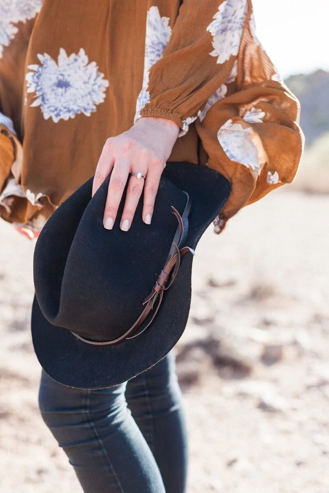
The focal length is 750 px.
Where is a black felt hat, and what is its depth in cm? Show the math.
Location: (118, 279)
Opposite edges: (51, 376), (197, 166)
Apparent size = sqrt((197 - 51)^2 + (376 - 166)^2) = 256 px
True size: about 33.4 cm
Distance from the camera = focal length * true size / apparent size = 750 * 33.4 / 256 = 97.9 cm
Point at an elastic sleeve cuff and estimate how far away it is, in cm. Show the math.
Location: (163, 114)
Opposite edges: (141, 109), (182, 119)
Apparent size = sqrt((182 - 141)^2 + (119 - 109)^2) = 42 px
True size: about 5.7 cm
Distance from the camera = focal length * true size / apparent size = 750 * 5.7 / 42 = 101.8 cm
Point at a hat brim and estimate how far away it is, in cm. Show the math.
Location: (133, 350)
Opposite edges: (66, 384), (228, 185)
Apparent size = sqrt((228 - 66)^2 + (384 - 185)^2) = 257 px
True size: about 33.8 cm
Distance from the camera = focal length * true size / apparent size = 750 * 33.8 / 257 = 98.6 cm
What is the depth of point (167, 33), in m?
1.08
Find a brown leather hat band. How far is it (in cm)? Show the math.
Location: (159, 281)
Opposite edges: (110, 344), (190, 202)
Apparent size = sqrt((190 - 110)^2 + (344 - 202)^2) = 163 px
True size: about 20.9 cm
Distance from the camera = focal length * true size / apparent size = 750 * 20.9 / 163 = 96.2 cm
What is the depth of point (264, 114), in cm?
106.3
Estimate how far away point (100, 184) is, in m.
0.99
